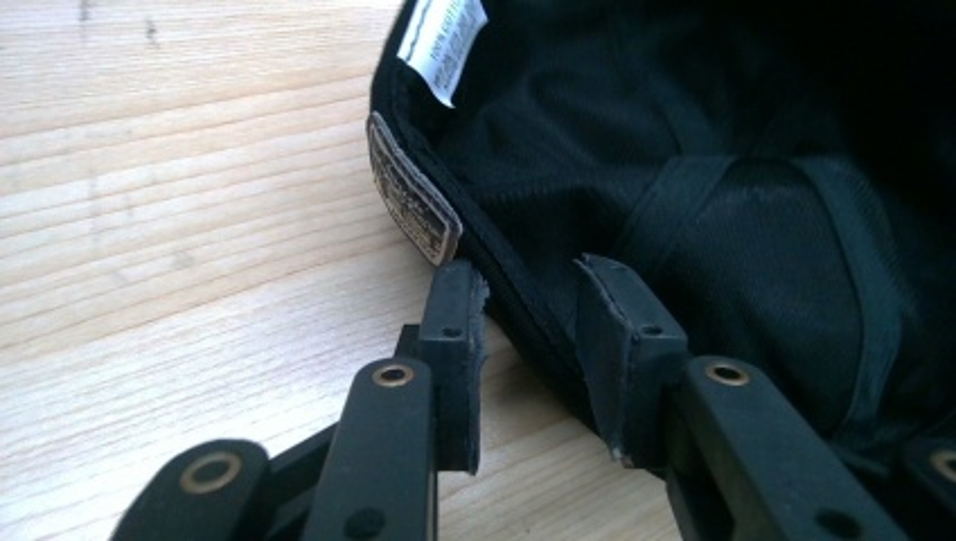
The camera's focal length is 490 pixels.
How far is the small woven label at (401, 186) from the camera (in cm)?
9.1
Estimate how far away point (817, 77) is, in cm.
16.6
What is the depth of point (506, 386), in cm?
13.0
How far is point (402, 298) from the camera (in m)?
0.138
